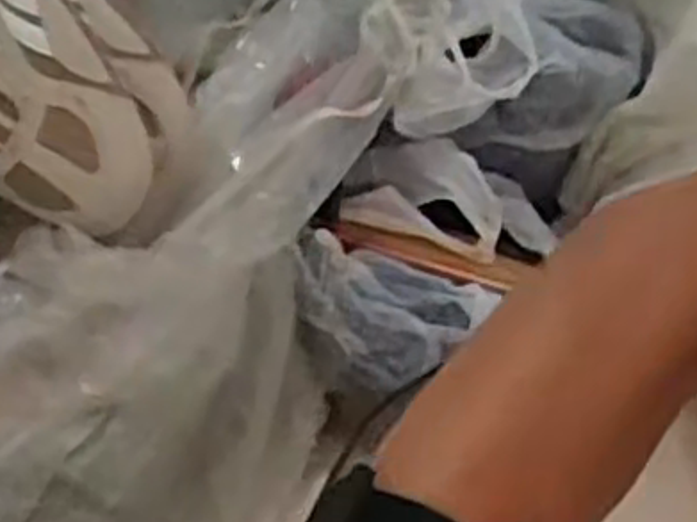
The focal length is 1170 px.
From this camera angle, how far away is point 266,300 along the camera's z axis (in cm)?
82.0

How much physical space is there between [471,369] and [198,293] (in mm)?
410

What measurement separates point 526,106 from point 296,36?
0.182 metres

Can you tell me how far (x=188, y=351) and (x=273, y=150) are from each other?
0.145 m

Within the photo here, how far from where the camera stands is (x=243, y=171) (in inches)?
30.36

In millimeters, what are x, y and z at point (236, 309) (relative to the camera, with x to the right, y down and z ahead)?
(-71, 30, 736)

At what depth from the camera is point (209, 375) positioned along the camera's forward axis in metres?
0.747

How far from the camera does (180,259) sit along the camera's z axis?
2.302ft

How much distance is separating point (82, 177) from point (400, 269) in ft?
0.787

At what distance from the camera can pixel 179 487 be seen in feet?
2.465

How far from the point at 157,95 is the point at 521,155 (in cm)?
29.5

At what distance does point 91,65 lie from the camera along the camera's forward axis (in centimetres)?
73.6

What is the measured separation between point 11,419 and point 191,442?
4.68 inches

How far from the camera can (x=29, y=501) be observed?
69.8 centimetres

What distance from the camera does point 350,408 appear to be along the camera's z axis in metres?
0.838

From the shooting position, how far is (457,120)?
0.877 meters

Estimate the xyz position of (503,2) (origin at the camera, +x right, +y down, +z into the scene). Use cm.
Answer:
(12.2, -20.5, 93.1)

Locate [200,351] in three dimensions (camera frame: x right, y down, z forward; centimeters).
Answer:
(-9.4, 5.7, 73.7)
